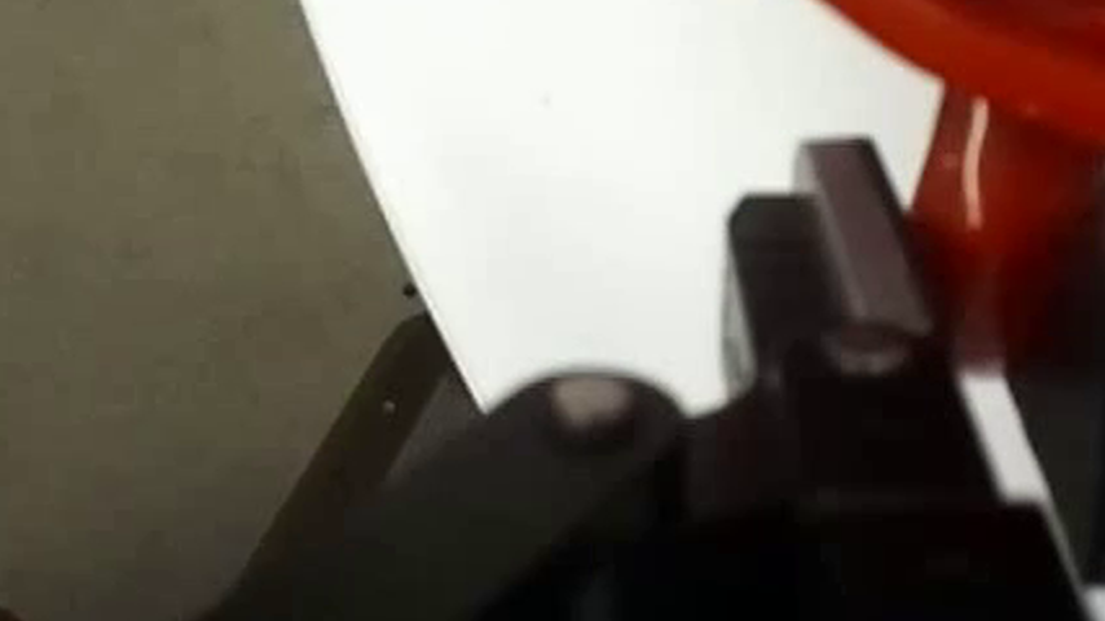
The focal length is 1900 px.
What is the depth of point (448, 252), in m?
0.34
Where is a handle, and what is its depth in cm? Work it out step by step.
Position in the image: (1013, 187)
Opposite edges: (914, 203), (1061, 261)
Span in the image = √((1061 - 914)² + (261 - 203)²) = 158 px
True span ≈ 1.2 cm
Distance = focal length × true span / span in the image = 1900 × 1.2 / 158 = 14.4 cm
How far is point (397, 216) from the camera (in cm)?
34.8
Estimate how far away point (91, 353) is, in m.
1.29
